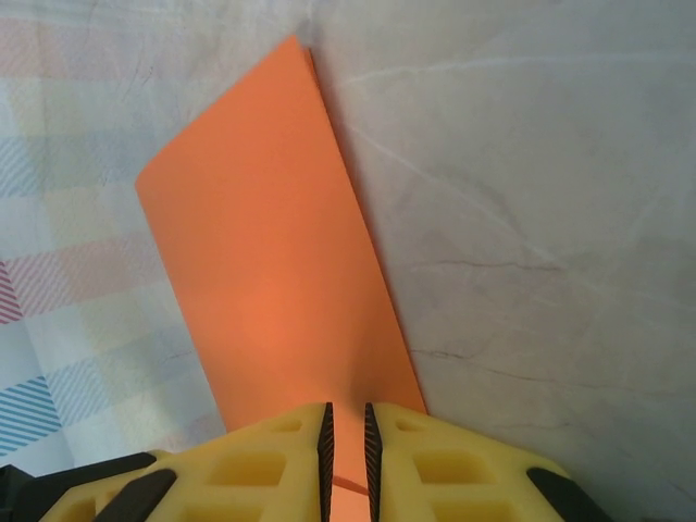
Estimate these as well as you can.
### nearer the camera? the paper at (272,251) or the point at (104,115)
Closer: the paper at (272,251)

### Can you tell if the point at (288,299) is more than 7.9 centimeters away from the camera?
yes

